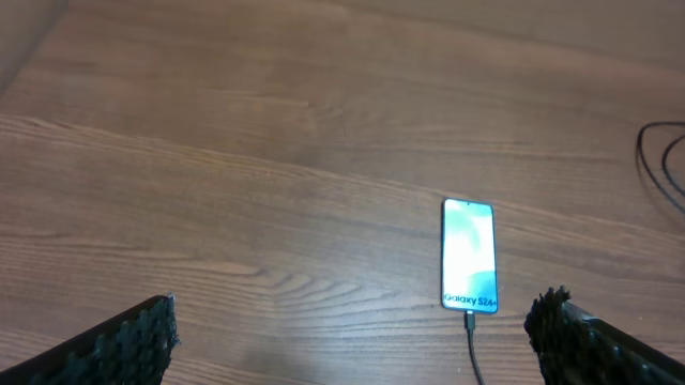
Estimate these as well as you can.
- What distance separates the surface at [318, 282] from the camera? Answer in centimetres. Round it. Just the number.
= 46
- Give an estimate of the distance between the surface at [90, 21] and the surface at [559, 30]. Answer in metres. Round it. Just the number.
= 0.89
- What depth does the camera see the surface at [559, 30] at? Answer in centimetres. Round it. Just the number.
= 71
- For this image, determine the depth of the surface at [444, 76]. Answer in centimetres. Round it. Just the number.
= 63
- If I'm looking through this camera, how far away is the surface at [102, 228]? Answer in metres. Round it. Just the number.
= 0.46
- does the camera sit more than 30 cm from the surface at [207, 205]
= Yes
